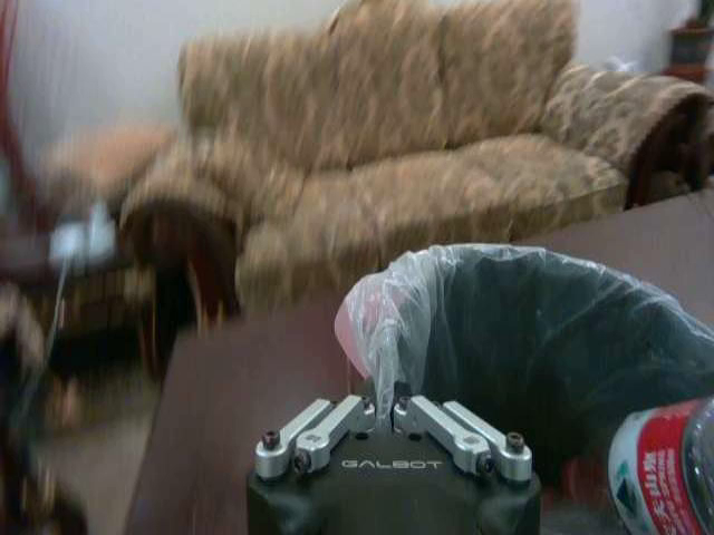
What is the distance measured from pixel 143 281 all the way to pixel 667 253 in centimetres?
158.3

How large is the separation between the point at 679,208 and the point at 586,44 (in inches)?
61.04

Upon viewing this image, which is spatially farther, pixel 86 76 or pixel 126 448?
pixel 86 76

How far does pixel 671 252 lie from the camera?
3.046ft

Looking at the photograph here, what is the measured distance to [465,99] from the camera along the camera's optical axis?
1846 mm

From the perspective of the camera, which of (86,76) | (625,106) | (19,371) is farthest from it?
(86,76)

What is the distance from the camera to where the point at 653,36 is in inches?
92.85

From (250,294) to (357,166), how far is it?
0.775m

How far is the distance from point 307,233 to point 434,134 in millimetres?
875

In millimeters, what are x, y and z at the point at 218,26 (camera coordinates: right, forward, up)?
(-722, 1810, 921)

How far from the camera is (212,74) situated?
5.273 ft

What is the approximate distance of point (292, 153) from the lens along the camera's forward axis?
5.680 ft

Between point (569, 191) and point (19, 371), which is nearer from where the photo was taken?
point (19, 371)

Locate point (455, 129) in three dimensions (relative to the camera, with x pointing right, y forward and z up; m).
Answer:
(0.485, 1.871, 0.546)

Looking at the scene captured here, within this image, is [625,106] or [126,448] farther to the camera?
[625,106]

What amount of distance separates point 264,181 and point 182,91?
1.793 ft

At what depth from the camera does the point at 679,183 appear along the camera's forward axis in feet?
5.279

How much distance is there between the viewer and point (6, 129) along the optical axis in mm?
1625

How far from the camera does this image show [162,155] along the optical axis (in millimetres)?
1462

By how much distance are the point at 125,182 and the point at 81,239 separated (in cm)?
25.6

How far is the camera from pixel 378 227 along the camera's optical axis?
136.3 cm

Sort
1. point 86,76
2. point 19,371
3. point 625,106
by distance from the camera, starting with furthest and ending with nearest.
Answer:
point 86,76
point 625,106
point 19,371

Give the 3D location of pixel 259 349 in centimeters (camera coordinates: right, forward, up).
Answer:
(-23.8, 84.1, -13.8)
